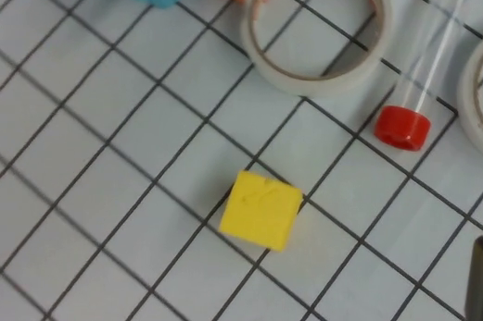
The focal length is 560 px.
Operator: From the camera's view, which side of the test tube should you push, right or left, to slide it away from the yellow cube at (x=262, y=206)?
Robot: left
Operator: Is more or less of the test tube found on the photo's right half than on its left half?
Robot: more
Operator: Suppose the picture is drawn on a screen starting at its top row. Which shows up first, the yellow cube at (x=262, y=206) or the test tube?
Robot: the test tube
